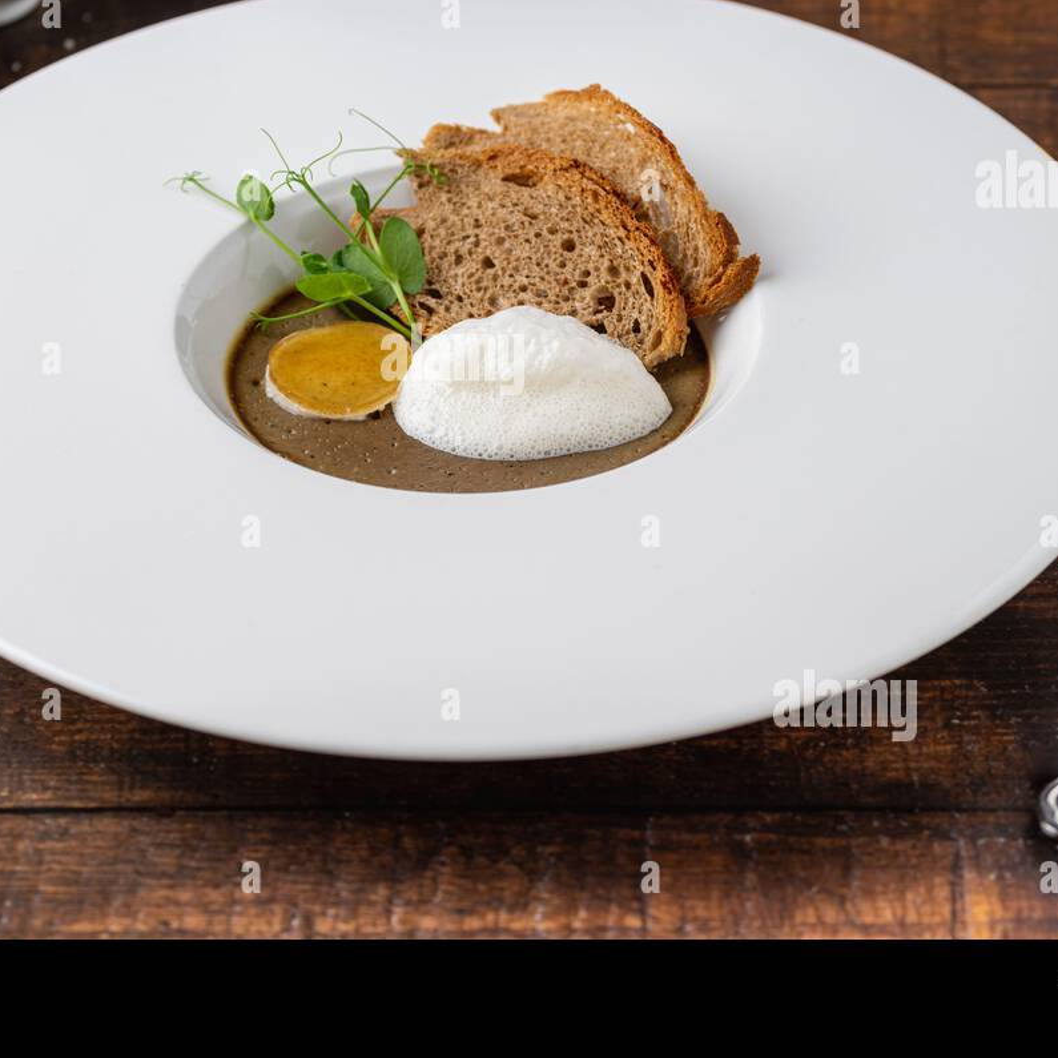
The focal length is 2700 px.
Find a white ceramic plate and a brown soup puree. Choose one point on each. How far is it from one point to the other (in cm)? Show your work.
White ceramic plate: pixel (510, 599), depth ≈ 52.4 cm
Brown soup puree: pixel (411, 457), depth ≈ 58.9 cm
Offset across the image ≈ 3.4 cm
Depth offset = 58.9 - 52.4 = 6.5 cm
Total distance = sqrt(offset across the image^2 + depth offset^2) = sqrt(3.4^2 + 6.5^2) = 7.3 cm
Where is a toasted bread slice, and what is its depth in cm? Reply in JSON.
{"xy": [635, 178], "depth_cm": 63.0}
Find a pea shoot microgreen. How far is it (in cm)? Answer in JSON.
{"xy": [365, 245], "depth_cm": 63.7}
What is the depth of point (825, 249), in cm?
60.9
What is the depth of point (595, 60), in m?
0.664
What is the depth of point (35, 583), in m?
0.522
